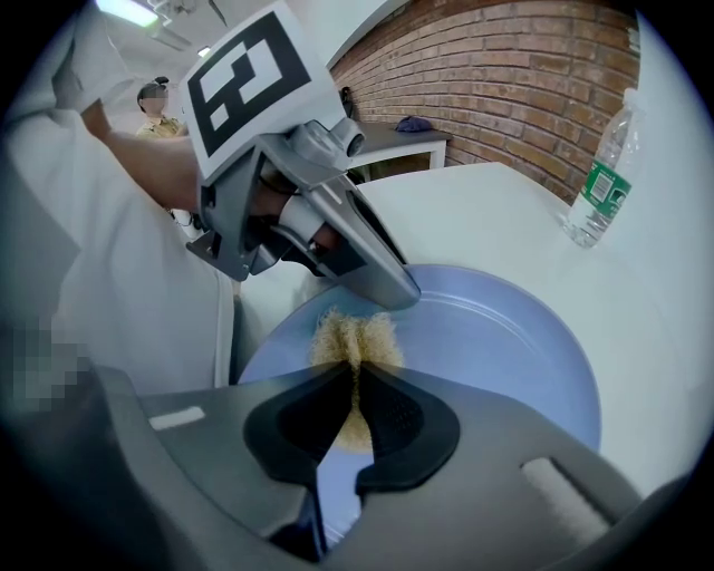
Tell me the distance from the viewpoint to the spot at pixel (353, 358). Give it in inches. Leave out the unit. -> 3.9
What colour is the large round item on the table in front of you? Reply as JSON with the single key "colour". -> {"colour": "blue"}
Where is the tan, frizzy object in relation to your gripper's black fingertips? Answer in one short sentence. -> The tan, frizzy object is between your gripper's black fingertips.
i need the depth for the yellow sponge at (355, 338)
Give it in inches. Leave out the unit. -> 4.2
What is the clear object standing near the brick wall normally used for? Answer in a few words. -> Holding drinking water
